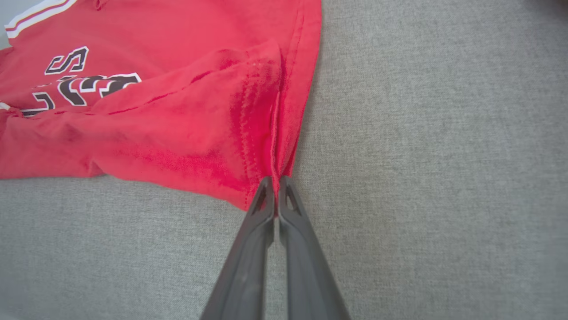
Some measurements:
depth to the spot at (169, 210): 13.3 cm
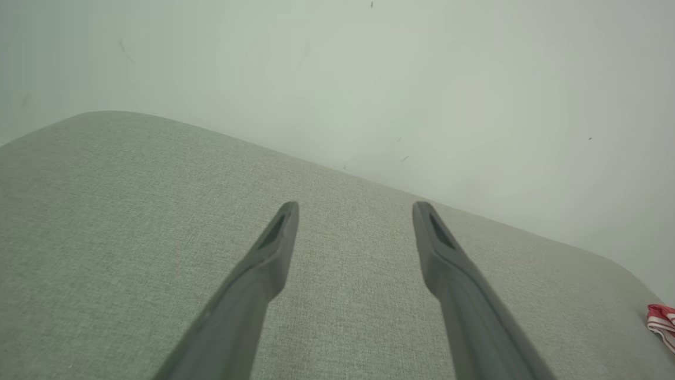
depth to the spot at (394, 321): 23.9 cm
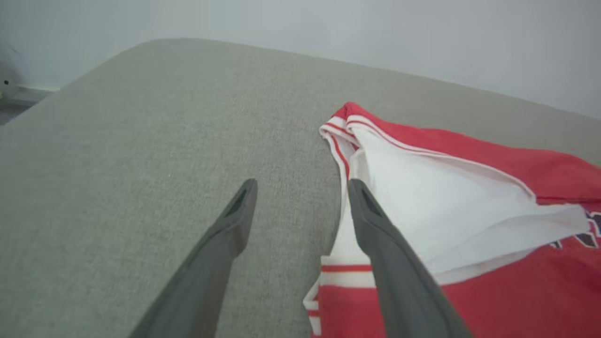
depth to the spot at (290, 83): 27.5 cm
